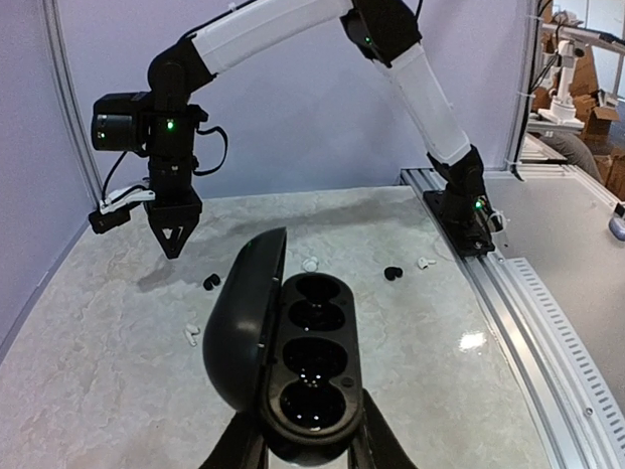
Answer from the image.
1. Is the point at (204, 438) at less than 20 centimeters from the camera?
nope
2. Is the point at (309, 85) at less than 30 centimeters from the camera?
nope
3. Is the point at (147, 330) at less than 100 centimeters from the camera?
yep
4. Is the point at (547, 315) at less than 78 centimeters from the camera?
yep
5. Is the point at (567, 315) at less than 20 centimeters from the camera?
nope
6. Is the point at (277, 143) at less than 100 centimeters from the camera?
yep
